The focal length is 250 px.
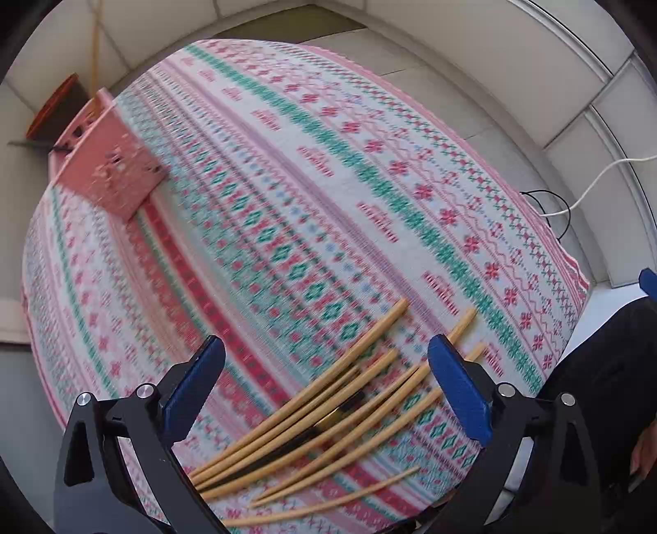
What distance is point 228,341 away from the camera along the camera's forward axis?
0.532 ft

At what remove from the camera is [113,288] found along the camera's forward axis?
0.17m

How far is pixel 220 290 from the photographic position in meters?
0.17

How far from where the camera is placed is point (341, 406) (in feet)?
0.50

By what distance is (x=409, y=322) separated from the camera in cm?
16.5

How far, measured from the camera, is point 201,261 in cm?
17.4

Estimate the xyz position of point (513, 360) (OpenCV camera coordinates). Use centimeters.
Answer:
(15.0, 7.5, 15.6)

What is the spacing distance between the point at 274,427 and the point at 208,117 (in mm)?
283

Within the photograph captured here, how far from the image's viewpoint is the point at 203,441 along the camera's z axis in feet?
0.47

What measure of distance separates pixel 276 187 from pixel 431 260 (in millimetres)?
128

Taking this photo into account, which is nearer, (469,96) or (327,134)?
(327,134)

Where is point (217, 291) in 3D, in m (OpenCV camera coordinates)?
(-0.079, 0.016, 0.169)

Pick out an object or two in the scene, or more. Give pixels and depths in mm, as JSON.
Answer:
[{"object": "patterned tablecloth", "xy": [328, 185], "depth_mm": 185}]

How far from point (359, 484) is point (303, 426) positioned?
6.9 centimetres

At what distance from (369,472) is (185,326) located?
0.17 meters

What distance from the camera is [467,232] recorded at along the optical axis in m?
0.18

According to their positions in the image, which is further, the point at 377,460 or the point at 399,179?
the point at 399,179

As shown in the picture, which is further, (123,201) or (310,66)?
(310,66)
